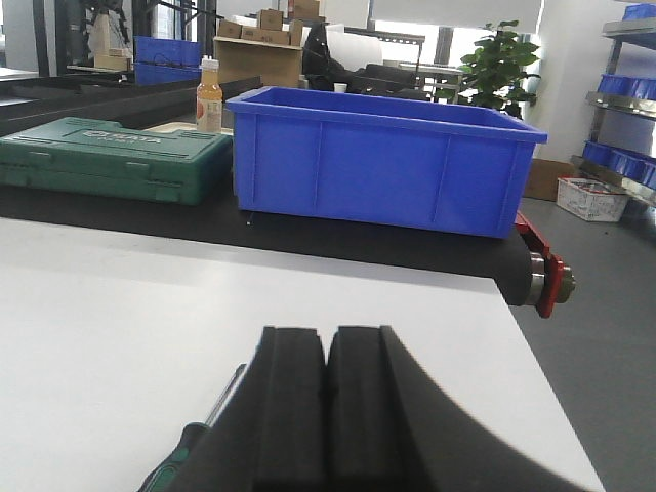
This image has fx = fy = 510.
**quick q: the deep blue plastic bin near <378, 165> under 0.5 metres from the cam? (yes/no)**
no

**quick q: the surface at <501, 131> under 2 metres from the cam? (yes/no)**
yes

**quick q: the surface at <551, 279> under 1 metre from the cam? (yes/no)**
yes

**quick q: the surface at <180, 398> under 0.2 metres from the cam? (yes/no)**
no

